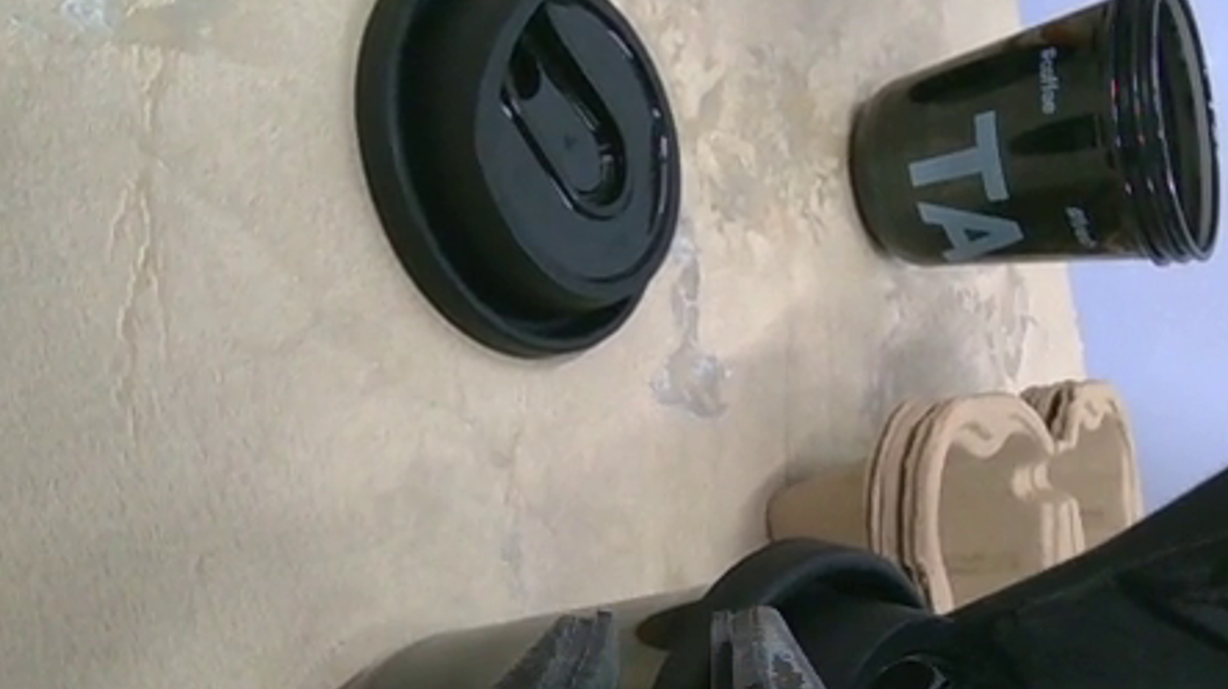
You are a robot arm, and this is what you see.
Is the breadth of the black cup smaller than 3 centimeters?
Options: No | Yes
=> No
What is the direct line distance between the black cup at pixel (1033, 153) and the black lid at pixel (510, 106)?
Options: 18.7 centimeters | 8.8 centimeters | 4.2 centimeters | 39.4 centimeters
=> 18.7 centimeters
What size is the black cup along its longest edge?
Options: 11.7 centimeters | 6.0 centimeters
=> 11.7 centimeters
